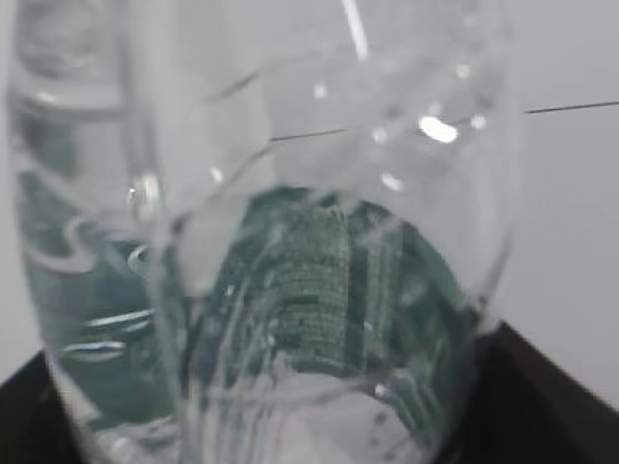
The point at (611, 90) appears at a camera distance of 42.9 cm.
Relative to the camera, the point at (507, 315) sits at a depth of 40.5 cm.
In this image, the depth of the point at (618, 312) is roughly 39.4 cm.
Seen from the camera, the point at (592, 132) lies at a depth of 43.7 cm.
